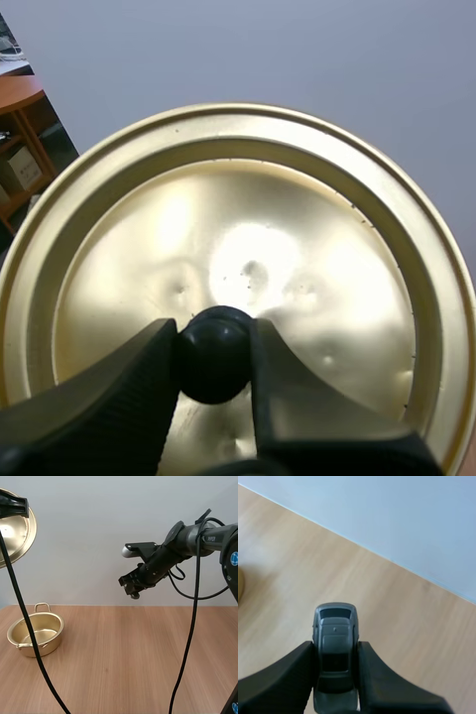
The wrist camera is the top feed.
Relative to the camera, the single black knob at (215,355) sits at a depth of 117 mm.
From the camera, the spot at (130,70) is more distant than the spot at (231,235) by 287 mm.
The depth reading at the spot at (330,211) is 157 mm.
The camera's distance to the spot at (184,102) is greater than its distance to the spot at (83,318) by 295 mm.
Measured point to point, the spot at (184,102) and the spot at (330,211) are 347 mm apart.
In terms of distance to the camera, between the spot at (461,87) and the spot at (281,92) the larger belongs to the spot at (281,92).
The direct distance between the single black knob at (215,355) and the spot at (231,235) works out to 55 mm.
